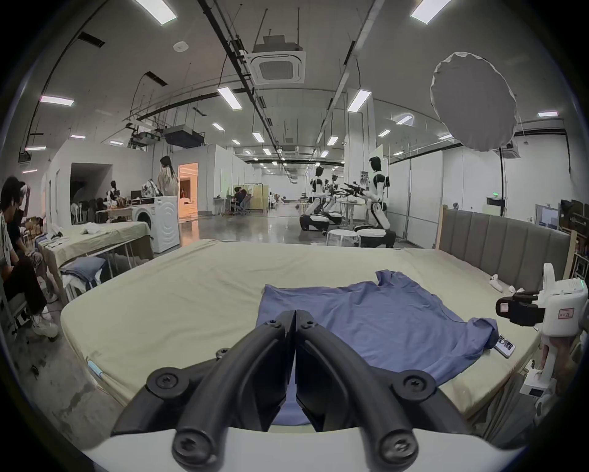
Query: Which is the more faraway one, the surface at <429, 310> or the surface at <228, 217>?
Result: the surface at <228, 217>
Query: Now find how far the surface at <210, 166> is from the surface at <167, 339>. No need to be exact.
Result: 777 cm
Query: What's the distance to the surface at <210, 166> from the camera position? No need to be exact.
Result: 653 cm
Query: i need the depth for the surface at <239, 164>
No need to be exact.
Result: 823 cm
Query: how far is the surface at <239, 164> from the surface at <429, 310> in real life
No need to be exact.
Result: 936 cm
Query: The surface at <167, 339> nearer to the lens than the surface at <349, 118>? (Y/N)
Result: Y
